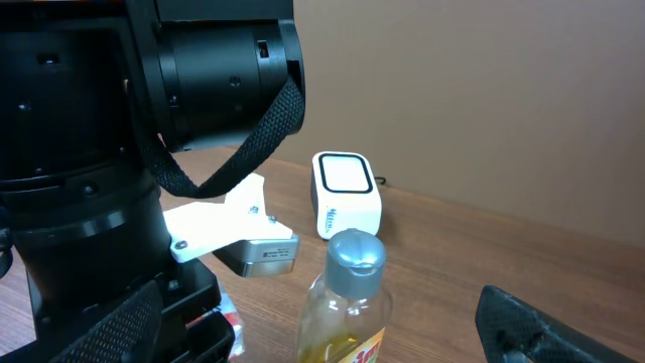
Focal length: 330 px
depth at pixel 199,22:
115mm
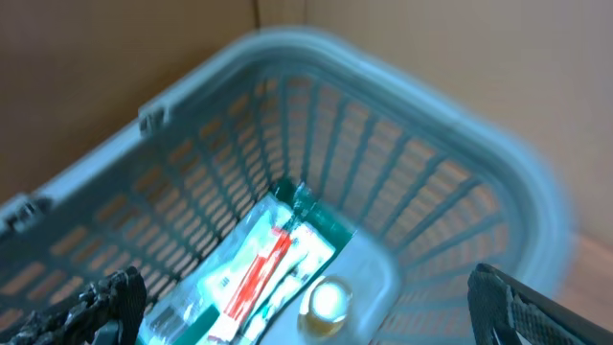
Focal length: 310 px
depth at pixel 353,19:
504mm
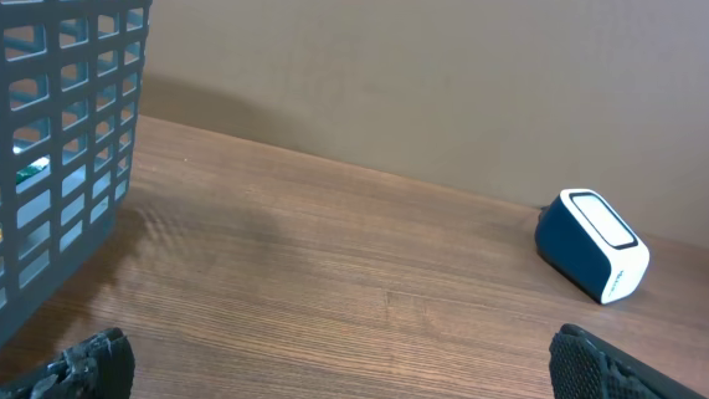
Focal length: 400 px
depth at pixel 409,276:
417mm
